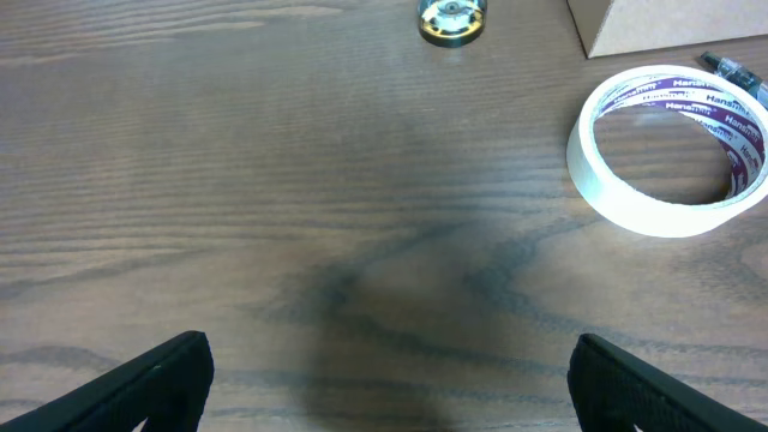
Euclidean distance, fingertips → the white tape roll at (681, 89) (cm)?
22.0 centimetres
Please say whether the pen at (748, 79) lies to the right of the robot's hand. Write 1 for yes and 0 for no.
1
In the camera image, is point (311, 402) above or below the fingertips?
below
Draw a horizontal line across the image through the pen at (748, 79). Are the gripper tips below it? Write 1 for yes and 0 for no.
1
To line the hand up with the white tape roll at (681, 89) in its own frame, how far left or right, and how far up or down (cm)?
15.9 centimetres to the right / 4.2 centimetres up
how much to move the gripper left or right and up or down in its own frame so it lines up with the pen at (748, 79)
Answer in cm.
19.9 centimetres to the right / 4.6 centimetres up
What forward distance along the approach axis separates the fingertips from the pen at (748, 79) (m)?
0.154 metres
